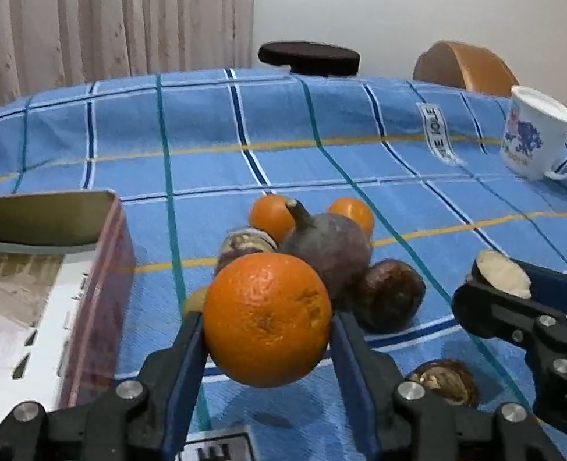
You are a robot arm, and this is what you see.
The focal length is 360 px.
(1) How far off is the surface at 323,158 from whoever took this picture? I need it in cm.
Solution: Roughly 34.9 cm from the viewpoint.
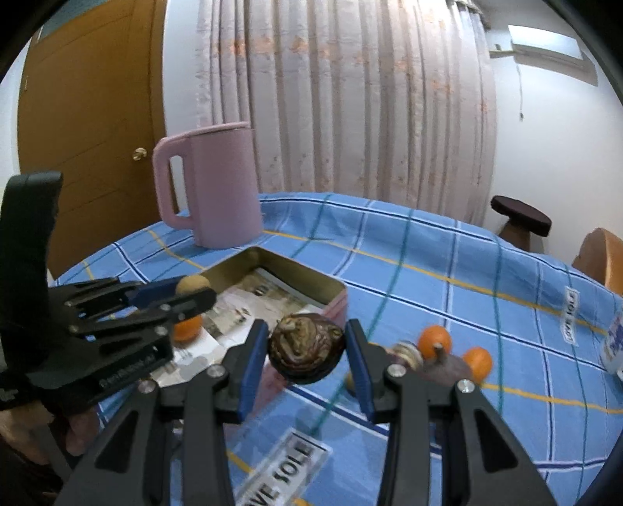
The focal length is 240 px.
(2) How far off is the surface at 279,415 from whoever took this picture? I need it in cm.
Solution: Roughly 16.2 cm from the viewpoint.
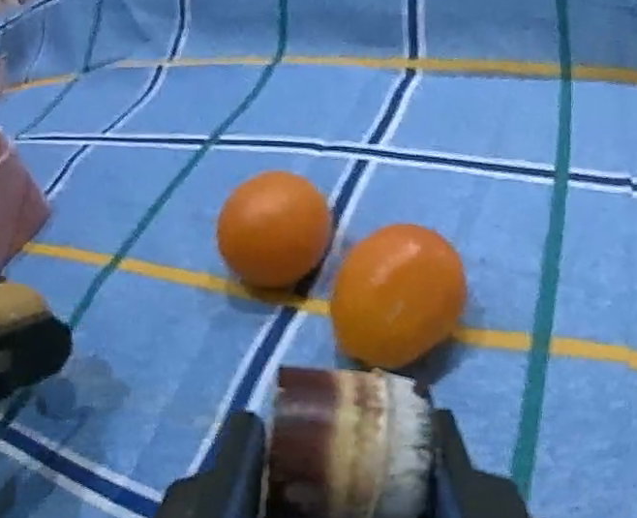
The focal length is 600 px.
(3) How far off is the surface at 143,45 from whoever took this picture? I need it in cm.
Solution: Roughly 36.7 cm from the viewpoint.
